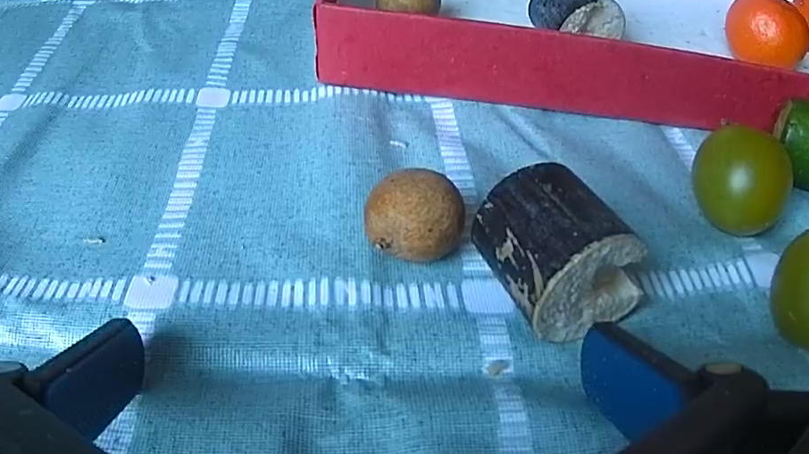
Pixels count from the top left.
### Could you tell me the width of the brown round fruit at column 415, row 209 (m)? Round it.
0.03 m

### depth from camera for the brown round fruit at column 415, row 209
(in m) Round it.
0.17 m

